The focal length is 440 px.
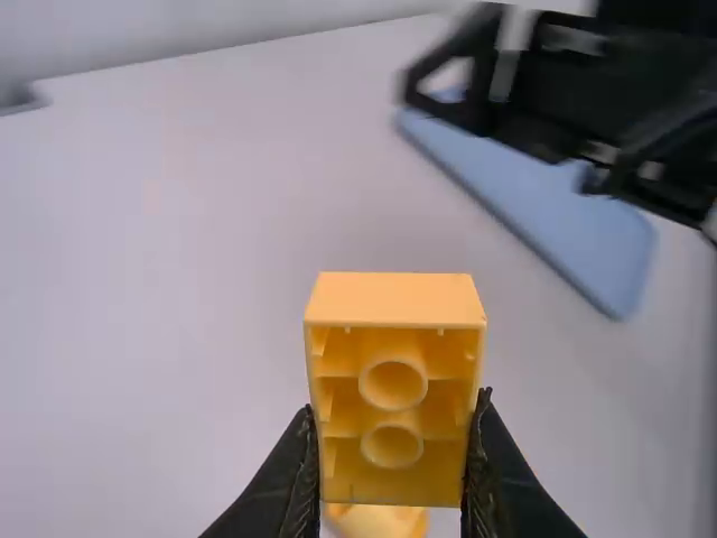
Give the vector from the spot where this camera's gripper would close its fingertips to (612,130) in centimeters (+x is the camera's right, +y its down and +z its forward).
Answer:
(11.2, -10.0, 10.6)

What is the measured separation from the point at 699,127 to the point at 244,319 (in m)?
0.281

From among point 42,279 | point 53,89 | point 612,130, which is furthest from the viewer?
point 53,89

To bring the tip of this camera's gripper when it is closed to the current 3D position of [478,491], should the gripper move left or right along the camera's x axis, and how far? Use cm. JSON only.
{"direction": "right", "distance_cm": 1.8}

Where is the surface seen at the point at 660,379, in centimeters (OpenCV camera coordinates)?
(33.2, 12.1, 49.2)

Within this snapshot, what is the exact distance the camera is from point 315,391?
0.080 metres

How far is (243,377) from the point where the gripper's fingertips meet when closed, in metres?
0.223

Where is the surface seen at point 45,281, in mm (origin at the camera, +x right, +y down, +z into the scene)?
(-209, 6, 280)

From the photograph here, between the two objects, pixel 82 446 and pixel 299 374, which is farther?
pixel 299 374

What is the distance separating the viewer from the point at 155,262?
0.319m

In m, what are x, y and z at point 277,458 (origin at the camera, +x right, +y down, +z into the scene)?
(-0.015, 0.030, 0.070)

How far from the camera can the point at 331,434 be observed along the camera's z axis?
0.268ft

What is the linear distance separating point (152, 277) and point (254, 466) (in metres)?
0.150

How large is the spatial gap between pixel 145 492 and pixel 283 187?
0.905ft

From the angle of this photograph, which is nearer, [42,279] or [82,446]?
[82,446]

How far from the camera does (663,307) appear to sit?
1.924ft

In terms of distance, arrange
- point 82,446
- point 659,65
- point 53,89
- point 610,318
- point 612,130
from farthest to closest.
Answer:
1. point 610,318
2. point 53,89
3. point 82,446
4. point 612,130
5. point 659,65

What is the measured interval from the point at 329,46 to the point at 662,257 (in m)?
0.593

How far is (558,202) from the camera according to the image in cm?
60.2

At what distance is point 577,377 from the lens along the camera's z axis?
0.436 meters

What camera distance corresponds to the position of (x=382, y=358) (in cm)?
7.6

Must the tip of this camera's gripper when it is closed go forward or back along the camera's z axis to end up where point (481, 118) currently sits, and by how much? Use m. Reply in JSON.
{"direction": "forward", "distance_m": 0.140}

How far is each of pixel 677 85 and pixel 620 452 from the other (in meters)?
0.347

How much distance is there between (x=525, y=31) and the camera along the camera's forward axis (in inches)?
8.57

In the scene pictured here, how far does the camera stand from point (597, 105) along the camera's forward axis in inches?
7.97

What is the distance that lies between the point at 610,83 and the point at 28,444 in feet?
1.114

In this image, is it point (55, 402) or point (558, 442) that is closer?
point (55, 402)
